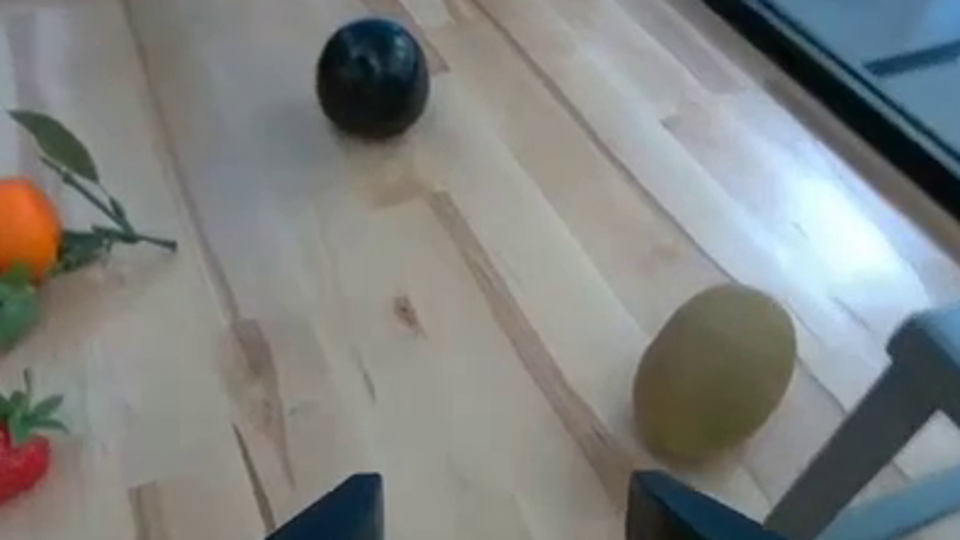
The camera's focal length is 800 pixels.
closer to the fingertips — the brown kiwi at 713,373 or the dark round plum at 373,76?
the brown kiwi
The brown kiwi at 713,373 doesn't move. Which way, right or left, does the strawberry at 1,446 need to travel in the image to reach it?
right
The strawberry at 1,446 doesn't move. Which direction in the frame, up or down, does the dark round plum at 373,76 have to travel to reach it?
down
